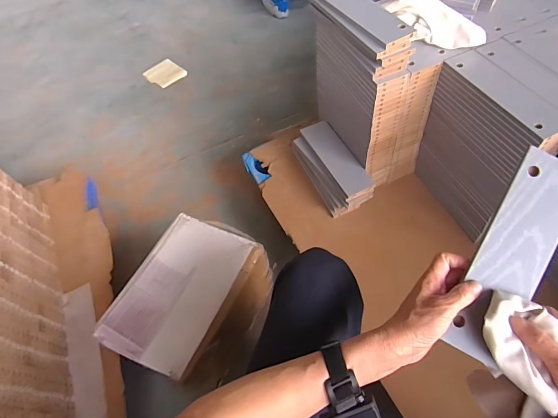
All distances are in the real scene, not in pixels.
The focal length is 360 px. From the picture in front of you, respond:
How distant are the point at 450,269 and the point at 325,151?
60.1cm

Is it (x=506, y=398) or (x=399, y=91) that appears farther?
(x=399, y=91)

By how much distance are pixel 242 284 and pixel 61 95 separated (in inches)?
50.46

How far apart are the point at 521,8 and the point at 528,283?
0.706m

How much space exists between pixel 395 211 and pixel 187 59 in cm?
113.8

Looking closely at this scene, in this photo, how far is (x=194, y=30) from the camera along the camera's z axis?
1669mm

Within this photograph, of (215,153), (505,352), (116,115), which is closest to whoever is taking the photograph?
(505,352)

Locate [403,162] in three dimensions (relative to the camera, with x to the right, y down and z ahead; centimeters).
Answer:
(35.0, -13.1, 96.0)

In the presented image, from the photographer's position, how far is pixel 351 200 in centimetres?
89.8

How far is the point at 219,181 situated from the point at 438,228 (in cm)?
70.8

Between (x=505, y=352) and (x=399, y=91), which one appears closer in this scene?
(x=505, y=352)

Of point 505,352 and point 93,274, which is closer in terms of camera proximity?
point 505,352

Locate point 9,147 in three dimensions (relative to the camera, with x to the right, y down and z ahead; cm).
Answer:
(-92.9, -22.2, 142.5)

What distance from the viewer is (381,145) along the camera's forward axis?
0.857 m

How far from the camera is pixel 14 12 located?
6.422 feet

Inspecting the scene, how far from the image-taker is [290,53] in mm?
1518

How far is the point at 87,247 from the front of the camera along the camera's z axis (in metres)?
1.028

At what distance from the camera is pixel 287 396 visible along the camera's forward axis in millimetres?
396

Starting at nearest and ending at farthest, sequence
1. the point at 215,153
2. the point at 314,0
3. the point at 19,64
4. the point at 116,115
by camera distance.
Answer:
the point at 314,0 < the point at 215,153 < the point at 116,115 < the point at 19,64

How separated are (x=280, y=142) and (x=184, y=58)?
778mm

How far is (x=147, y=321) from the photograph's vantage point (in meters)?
0.787

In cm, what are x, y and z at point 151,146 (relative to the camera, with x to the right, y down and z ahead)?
(-45.3, -23.0, 140.0)

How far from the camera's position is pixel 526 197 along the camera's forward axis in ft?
1.347
